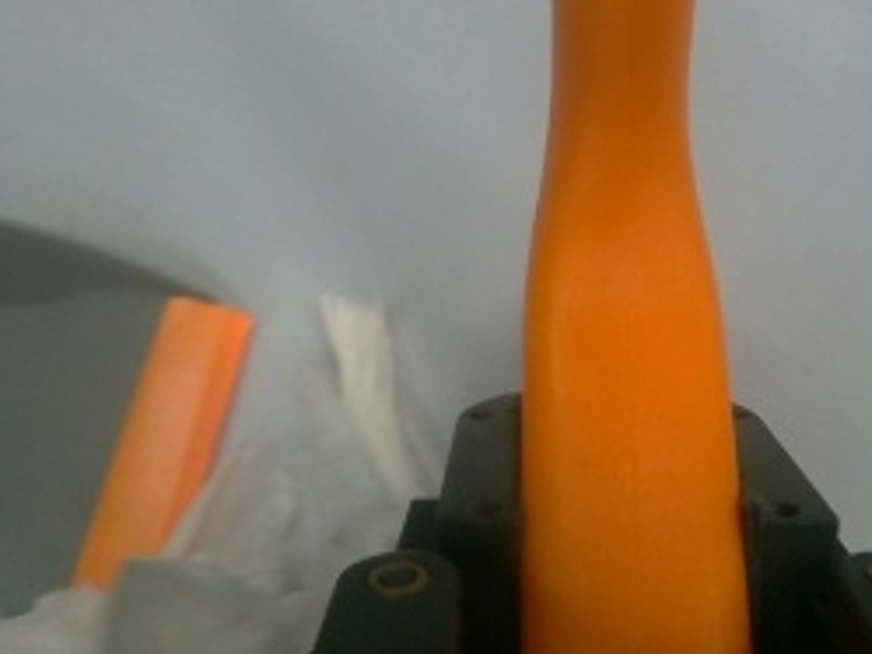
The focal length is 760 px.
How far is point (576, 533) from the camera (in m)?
0.08
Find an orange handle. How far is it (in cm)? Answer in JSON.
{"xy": [635, 431], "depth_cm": 8.1}
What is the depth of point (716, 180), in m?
0.17
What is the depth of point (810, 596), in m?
0.08
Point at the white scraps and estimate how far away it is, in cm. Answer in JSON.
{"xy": [229, 557], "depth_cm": 14.4}
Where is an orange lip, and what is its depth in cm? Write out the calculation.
Position in the image: (162, 431)
Endpoints: (132, 553), (215, 304)
Span in the image = √((215 - 132)² + (553 - 304)²) = 262 px
True span ≈ 5.3 cm
Distance = focal length × true span / span in the image = 760 × 5.3 / 262 = 15.4 cm
